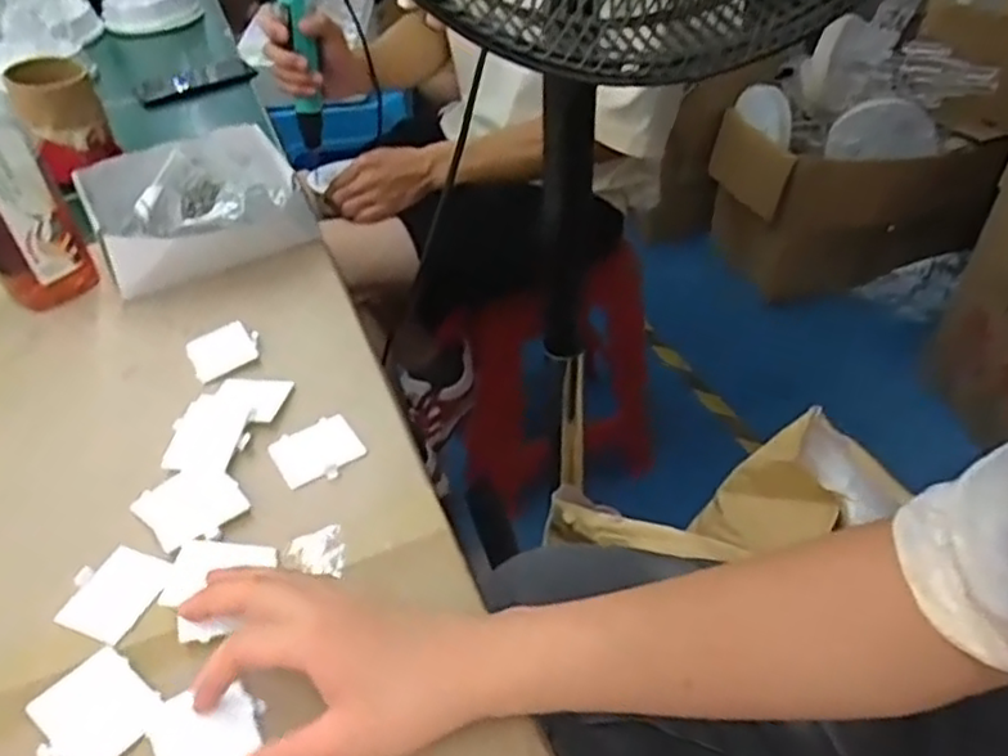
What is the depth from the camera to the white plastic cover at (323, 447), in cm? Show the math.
Edge pixels: (278, 470), (357, 435)
Real span parallel to the image plane ≈ 6.1 cm
Span in pixels = √((357 − 278)² + (470 − 435)²) = 86 px
Focal length ≈ 790 px
Depth = focal length × real span / span in pixels = 790 × 6.1 / 86 = 56.0 cm
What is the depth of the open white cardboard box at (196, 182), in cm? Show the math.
Edge pixels: (95, 235), (293, 172)
Real span parallel to the image plane ≈ 20.6 cm
Span in pixels = √((293 − 95)² + (235 − 172)²) = 208 px
Depth = focal length × real span / span in pixels = 790 × 20.6 / 208 = 78.2 cm
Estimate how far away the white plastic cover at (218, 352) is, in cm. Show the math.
Edge pixels: (191, 364), (258, 333)
Real span parallel to the image plane ≈ 6.1 cm
Span in pixels = √((258 − 191)² + (364 − 333)²) = 74 px
Depth = focal length × real span / span in pixels = 790 × 6.1 / 74 = 65.1 cm
